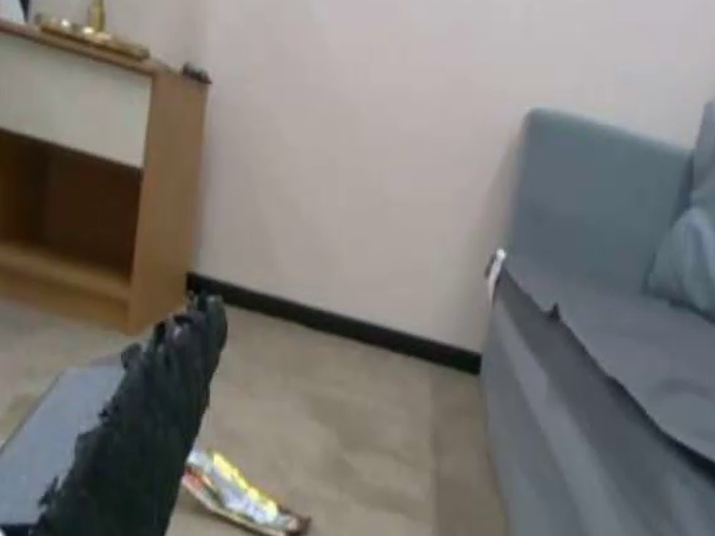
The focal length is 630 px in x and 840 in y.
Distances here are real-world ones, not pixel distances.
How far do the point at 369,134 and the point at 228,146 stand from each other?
0.38 m

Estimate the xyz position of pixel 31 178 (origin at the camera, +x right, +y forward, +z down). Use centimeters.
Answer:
(-79.7, 166.6, -16.2)

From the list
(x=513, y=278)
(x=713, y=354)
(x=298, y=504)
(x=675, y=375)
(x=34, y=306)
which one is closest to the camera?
(x=675, y=375)

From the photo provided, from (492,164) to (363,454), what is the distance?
0.80m

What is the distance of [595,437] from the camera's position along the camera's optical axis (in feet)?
1.98

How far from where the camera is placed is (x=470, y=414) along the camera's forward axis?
4.842ft

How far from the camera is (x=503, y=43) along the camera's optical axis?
1.68 meters

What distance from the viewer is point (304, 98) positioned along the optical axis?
1.75 metres

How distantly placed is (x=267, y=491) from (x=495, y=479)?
442 mm

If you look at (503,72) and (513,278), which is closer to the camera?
(513,278)

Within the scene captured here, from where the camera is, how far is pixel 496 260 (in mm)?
1436

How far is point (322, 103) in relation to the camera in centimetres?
174.8

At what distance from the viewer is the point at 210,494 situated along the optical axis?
90.3cm

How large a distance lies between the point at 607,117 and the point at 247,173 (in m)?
0.99

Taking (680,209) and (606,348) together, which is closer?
(606,348)

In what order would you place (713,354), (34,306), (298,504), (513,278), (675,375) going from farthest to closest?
(34,306) > (513,278) > (298,504) > (713,354) > (675,375)

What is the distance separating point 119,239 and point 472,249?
931mm

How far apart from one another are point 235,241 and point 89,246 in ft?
1.18

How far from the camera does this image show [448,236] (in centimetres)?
174.0

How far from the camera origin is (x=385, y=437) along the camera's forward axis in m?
1.26

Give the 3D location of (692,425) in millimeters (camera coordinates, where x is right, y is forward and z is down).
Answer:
(265, 463, 93)

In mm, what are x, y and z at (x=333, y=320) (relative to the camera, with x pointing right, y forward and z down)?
(-63, 1793, 113)

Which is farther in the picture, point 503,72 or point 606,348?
point 503,72
